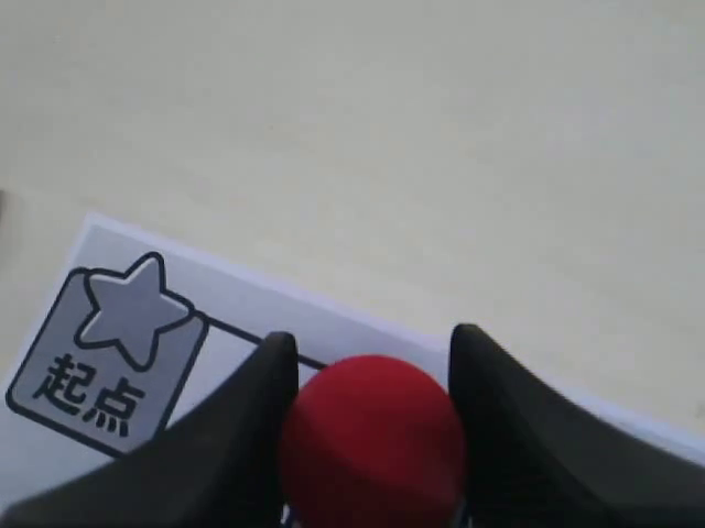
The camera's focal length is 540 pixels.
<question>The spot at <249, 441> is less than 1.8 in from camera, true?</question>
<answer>no</answer>
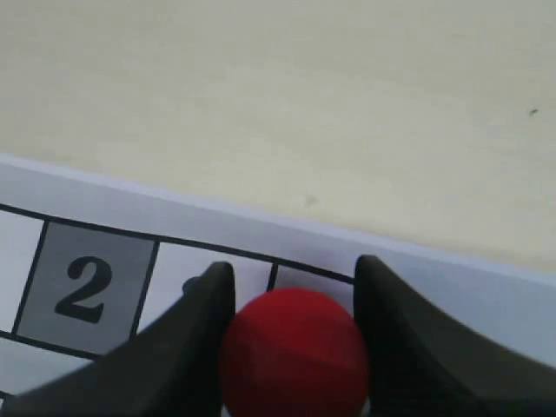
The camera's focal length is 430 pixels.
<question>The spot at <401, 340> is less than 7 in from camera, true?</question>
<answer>yes</answer>
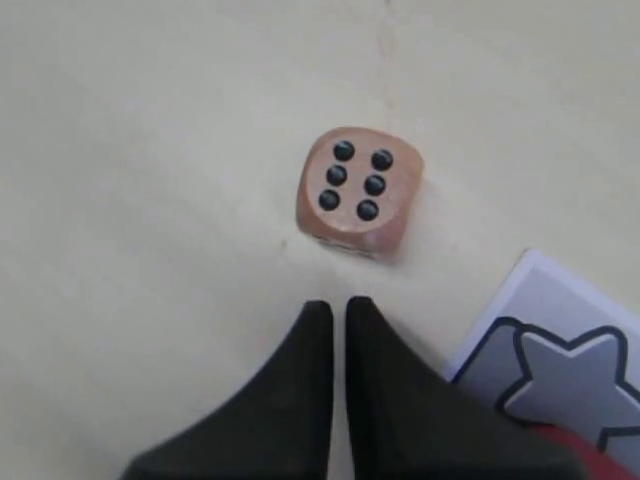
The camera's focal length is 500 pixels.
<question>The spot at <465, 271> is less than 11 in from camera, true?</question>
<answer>yes</answer>
